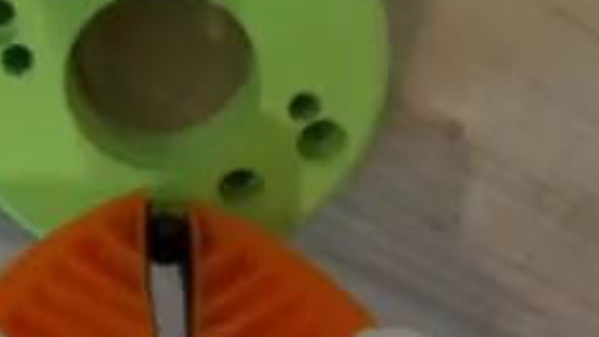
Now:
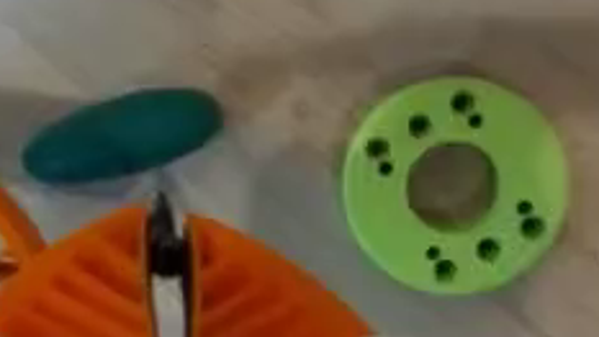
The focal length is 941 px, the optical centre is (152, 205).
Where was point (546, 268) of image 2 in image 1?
[365, 178]
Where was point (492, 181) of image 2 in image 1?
[246, 50]
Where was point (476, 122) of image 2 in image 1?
out of view
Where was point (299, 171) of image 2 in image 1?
out of view
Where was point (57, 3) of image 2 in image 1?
out of view
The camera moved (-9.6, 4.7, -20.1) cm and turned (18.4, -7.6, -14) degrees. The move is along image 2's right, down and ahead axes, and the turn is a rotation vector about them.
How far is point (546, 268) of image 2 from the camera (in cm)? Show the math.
In image 1: (365, 178)
Lens distortion: small
Without the rotation = (365, 178) rotated by (-18.4, 7.6, 14) degrees = (478, 567)
Parallax in y = 567 - 268 = 299 px
Pixels from centre = 567 - 205 = 362 px
Depth = (focal length * move down - pixels from centre * move ahead) / parallax = (941 * 4.7 - 362 * (-20.1)) / 299 = (4422.7 - (-7276.2)) / 299 = 11698.9 / 299 = 39.1 cm
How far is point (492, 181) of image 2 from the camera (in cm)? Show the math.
In image 1: (246, 50)
Lens distortion: small
Without the rotation = (246, 50) rotated by (-18.4, 7.6, 14) degrees = (373, 396)
Parallax in y = 396 - 181 = 215 px
Pixels from centre = 396 - 205 = 191 px
Depth = (focal length * move down - pixels from centre * move ahead) / parallax = (941 * 4.7 - 191 * (-20.1)) / 215 = (4422.7 - (-3839.1)) / 215 = 8261.8 / 215 = 38.4 cm
